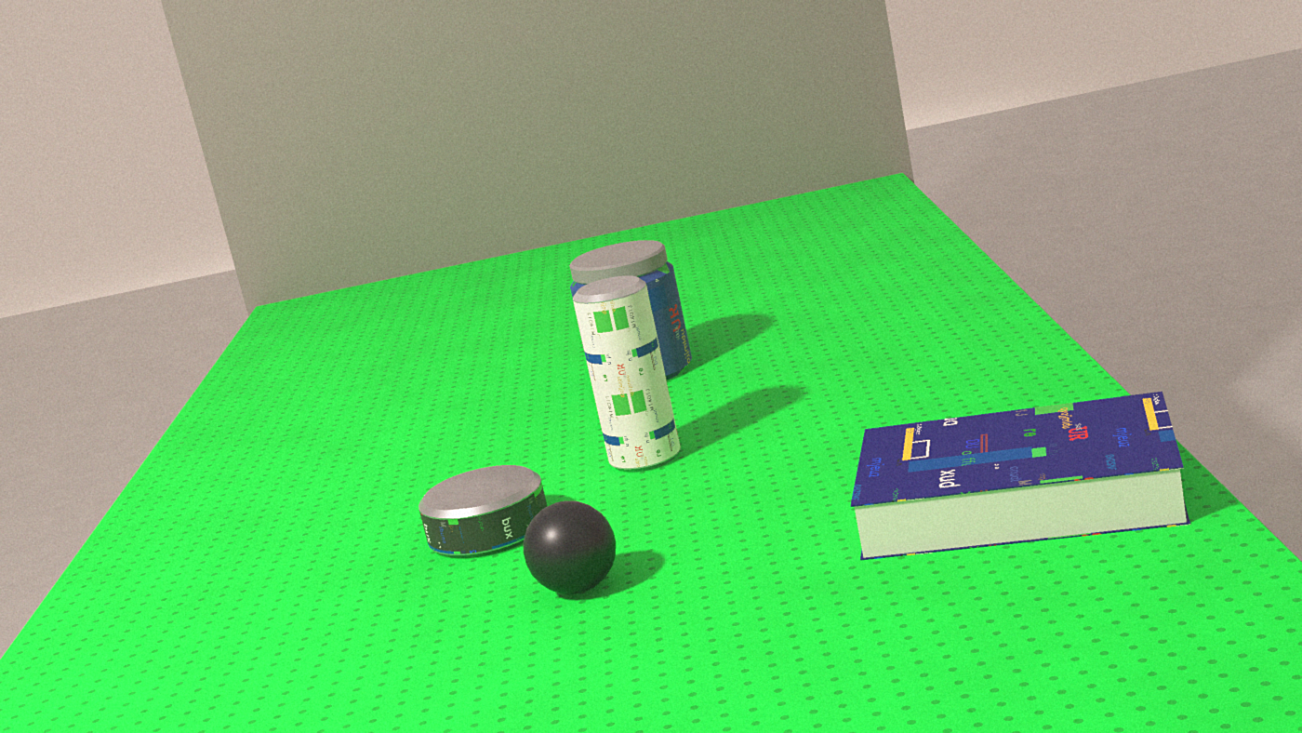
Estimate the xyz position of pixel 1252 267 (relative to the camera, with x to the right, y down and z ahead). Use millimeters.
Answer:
(1209, -199, 3514)

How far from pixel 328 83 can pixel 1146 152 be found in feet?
10.455

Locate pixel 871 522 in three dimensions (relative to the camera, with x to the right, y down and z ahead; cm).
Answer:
(13.0, 9.1, 102.4)

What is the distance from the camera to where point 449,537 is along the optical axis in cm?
115.7

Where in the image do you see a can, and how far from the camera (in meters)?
(482, 511), 1.148 meters

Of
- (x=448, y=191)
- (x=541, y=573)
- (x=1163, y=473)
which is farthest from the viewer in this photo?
(x=448, y=191)

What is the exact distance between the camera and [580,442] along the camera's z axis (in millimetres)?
1346

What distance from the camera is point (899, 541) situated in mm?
1025

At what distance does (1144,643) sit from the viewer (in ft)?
2.851

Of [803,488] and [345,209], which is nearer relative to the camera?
[803,488]

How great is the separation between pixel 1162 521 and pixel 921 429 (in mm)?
180

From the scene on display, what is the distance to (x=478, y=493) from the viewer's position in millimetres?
1174

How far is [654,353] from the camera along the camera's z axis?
1.239 meters

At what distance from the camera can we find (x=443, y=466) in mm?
1357

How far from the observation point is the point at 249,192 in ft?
6.669

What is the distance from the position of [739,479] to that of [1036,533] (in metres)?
0.251

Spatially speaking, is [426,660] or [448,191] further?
[448,191]

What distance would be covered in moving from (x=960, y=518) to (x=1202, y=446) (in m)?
1.808
